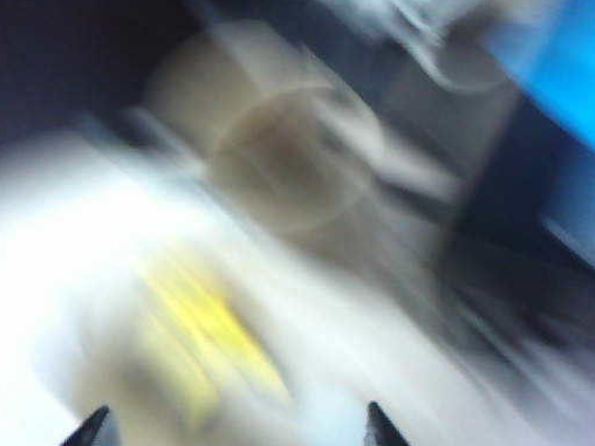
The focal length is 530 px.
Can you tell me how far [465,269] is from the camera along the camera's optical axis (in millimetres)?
263

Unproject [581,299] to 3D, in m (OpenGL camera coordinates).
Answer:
(0.128, -0.034, -0.243)

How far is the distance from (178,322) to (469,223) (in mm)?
165

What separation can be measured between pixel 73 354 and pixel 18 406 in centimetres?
4.1

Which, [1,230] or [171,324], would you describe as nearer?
[171,324]

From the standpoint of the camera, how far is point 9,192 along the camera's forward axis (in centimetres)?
37.9

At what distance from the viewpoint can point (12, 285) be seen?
1.131ft

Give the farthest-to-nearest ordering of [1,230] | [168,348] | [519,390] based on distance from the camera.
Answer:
[1,230] > [168,348] > [519,390]

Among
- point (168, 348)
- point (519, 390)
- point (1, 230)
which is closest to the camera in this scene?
point (519, 390)

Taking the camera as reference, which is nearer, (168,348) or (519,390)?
(519,390)

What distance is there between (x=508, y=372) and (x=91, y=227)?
258 millimetres

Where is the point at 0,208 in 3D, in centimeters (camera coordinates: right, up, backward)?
(-20.9, 1.0, -37.5)

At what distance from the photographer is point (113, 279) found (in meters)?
0.324

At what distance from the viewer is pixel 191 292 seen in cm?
30.3

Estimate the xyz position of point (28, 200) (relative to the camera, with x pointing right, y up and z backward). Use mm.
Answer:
(-187, 16, -371)

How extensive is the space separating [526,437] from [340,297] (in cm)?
10.1

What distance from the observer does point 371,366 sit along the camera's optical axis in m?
0.256

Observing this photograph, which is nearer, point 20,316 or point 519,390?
point 519,390

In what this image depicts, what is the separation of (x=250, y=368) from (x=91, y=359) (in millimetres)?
98

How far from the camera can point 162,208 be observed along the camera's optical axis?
0.335 metres

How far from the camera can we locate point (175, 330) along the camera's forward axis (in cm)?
29.7

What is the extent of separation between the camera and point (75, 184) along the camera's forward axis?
362 mm

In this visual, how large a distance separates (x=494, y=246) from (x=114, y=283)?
21.7cm
